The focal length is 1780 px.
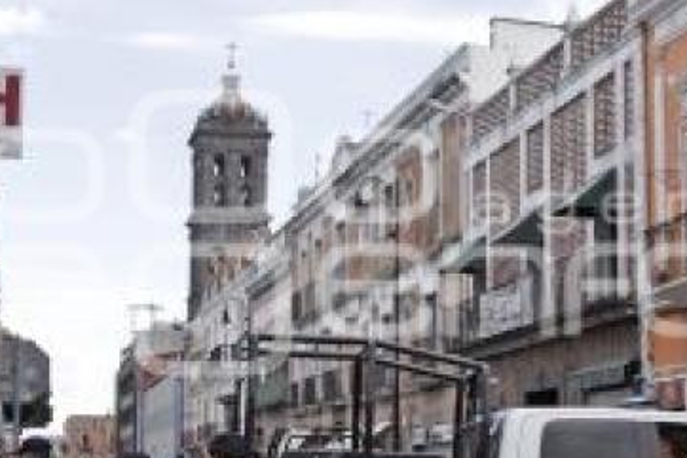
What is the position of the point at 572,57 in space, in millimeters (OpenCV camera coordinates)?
(4370, -3274, 33798)

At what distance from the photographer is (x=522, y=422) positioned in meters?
12.7

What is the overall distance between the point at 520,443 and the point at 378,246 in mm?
38880

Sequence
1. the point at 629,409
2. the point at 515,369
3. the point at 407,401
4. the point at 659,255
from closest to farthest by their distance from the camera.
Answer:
the point at 629,409 < the point at 659,255 < the point at 515,369 < the point at 407,401

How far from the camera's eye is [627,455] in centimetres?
1265

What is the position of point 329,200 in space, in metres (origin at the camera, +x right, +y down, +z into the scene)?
(-0.46, -0.95, 59.84)

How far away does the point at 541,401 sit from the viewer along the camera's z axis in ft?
113

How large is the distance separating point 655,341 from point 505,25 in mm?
17031

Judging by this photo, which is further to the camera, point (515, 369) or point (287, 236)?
point (287, 236)

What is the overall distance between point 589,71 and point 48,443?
21747 mm

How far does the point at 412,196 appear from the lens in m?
47.3

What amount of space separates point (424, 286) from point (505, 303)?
923cm

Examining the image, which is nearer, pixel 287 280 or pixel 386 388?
pixel 386 388

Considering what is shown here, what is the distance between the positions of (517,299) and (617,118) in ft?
20.2

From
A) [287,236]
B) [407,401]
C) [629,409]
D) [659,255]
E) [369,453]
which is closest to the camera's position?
[629,409]

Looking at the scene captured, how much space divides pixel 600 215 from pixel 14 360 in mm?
11995

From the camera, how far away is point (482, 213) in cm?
3973

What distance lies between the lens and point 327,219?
6051 cm

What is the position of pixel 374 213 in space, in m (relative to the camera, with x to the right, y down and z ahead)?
(0.93, -0.45, 52.42)

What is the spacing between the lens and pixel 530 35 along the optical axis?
145 ft

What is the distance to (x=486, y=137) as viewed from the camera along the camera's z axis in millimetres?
39816

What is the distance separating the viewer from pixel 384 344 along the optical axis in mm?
17843
